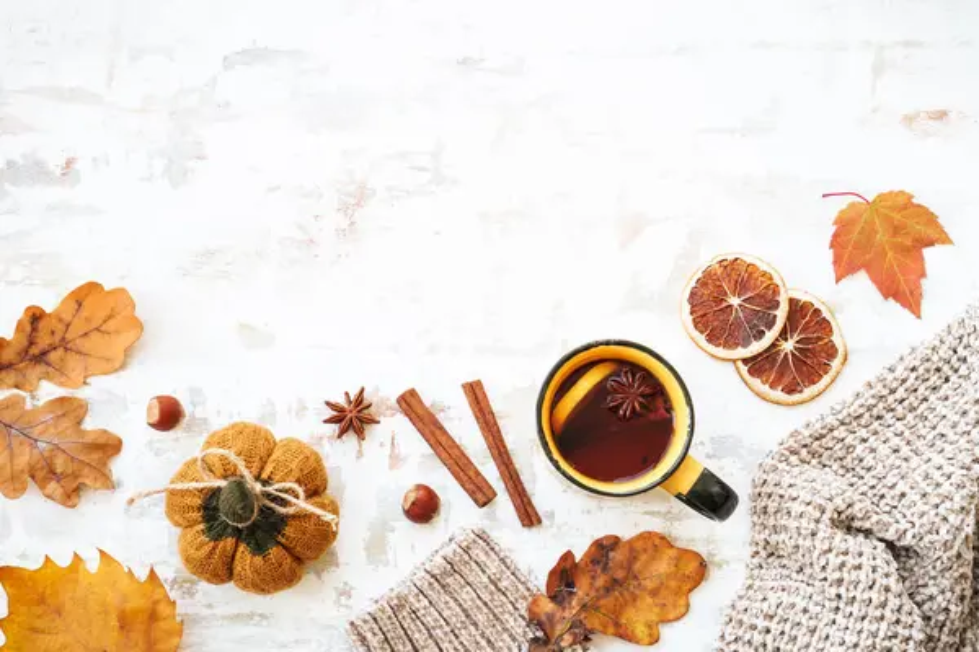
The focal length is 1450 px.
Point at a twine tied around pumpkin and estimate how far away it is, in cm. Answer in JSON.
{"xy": [243, 493], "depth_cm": 70.9}
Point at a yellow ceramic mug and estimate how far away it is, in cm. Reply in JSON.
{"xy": [677, 447], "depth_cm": 72.7}
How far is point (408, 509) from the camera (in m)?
0.76
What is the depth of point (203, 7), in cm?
79.6
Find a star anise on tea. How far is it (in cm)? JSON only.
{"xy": [632, 393], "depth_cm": 74.0}
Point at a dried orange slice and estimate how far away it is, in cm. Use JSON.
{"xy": [798, 354], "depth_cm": 76.5}
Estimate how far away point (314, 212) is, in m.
0.79
